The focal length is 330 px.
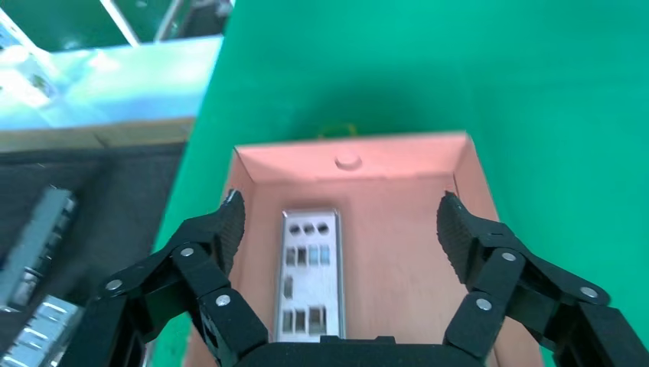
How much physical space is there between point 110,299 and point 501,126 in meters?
0.318

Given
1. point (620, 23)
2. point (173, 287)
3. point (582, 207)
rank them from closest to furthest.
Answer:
point (173, 287) < point (582, 207) < point (620, 23)

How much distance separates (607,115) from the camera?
29.4cm

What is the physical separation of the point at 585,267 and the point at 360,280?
0.515ft

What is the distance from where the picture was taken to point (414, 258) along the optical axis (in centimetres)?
25.8

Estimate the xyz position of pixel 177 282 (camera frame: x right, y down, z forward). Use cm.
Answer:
(-4.5, 2.9, 10.1)

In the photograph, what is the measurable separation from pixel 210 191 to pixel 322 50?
0.215 metres

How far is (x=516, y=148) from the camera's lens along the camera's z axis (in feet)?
0.945

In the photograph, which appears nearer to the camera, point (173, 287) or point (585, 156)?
point (173, 287)

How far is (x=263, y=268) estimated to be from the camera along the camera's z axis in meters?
0.268

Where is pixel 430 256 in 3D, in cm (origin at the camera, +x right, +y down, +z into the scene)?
(8.2, 5.4, 25.8)

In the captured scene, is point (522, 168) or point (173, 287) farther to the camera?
point (522, 168)

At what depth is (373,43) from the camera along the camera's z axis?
389 mm

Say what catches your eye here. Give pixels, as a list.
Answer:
- box (398, 165)
- plate (310, 271)

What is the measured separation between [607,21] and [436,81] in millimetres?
205

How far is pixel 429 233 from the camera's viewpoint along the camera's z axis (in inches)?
10.56

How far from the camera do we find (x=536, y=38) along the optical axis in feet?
1.176

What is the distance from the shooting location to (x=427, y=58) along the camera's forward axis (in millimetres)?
364
